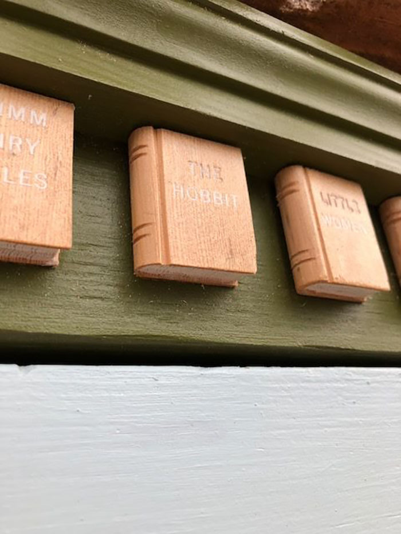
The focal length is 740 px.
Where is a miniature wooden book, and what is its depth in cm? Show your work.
Pixel: (189, 209)
Edge pixels: (160, 130), (217, 284)
Span in pixels = √((217 - 160)² + (284 - 130)²) = 164 px
Physical span ≈ 4.0 cm
Depth = focal length × physical span / span in pixels = 740 × 4.0 / 164 = 18.0 cm
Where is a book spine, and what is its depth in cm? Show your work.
Pixel: (144, 198)
Edge pixels: (140, 274), (142, 127)
Span in pixels = √((142 - 140)² + (274 - 127)²) = 147 px
Physical span ≈ 3.6 cm
Depth = focal length × physical span / span in pixels = 740 × 3.6 / 147 = 18.1 cm
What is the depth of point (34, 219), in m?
0.160
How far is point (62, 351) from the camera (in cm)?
17.2
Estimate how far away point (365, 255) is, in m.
0.204
